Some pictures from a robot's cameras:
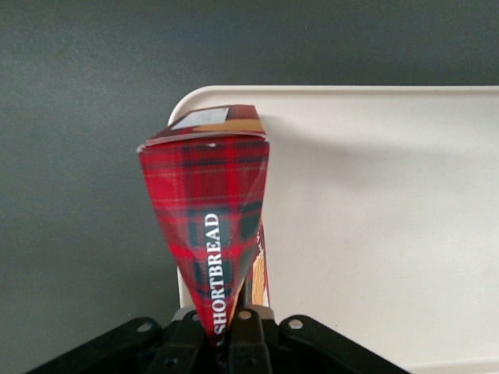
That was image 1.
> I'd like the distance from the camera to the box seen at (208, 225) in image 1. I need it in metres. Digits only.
0.096
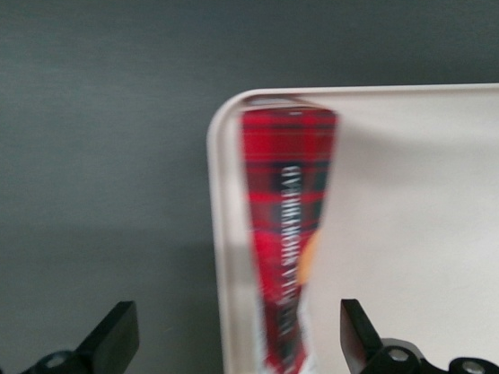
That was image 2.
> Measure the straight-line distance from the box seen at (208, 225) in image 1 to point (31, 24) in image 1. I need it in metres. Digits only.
0.197
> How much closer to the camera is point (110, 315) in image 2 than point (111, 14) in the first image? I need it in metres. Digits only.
0.066
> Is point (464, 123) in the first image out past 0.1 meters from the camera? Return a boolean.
True
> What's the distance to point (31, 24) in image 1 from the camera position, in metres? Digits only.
0.197
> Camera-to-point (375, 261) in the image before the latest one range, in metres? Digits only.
0.263
